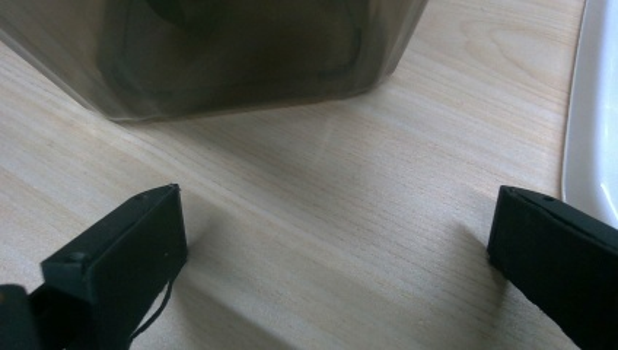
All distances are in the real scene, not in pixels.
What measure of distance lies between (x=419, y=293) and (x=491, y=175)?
5.0 cm

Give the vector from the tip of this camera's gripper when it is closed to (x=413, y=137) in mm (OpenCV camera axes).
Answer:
(30, -20, 5)

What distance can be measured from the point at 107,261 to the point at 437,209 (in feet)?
0.303

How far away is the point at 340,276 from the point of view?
0.095 metres

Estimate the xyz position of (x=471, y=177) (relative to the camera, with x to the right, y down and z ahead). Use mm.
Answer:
(57, 1, 110)

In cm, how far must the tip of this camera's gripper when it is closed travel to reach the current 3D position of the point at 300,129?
2.7

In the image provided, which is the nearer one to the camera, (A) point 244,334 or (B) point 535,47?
(A) point 244,334

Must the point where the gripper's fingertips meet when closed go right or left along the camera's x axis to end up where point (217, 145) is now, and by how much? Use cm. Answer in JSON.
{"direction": "left", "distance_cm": 4.2}

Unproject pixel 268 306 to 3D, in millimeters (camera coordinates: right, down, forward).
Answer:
(-11, 38, 91)

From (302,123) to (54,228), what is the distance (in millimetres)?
90

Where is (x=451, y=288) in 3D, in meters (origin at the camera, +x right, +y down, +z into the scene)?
(0.042, 0.034, 0.093)

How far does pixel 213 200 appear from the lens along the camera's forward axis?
106 millimetres

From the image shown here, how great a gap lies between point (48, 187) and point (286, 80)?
0.090 meters

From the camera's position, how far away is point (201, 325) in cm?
8.9

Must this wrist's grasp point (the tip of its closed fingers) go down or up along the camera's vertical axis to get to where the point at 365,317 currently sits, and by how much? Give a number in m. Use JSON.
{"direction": "down", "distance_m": 0.034}

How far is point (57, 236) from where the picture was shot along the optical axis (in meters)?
0.101

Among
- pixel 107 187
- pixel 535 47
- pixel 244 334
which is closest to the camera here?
pixel 244 334

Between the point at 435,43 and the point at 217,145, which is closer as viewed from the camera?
the point at 217,145

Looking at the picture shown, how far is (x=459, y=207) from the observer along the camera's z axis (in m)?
0.105

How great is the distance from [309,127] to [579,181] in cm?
9.4

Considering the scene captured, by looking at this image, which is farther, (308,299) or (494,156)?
(494,156)

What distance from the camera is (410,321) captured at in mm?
89

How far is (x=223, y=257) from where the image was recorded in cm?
9.8

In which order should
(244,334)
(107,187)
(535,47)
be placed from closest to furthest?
(244,334)
(107,187)
(535,47)

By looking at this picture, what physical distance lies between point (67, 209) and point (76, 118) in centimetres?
3.8

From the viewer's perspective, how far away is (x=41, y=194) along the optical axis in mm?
107

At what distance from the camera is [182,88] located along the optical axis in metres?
0.107
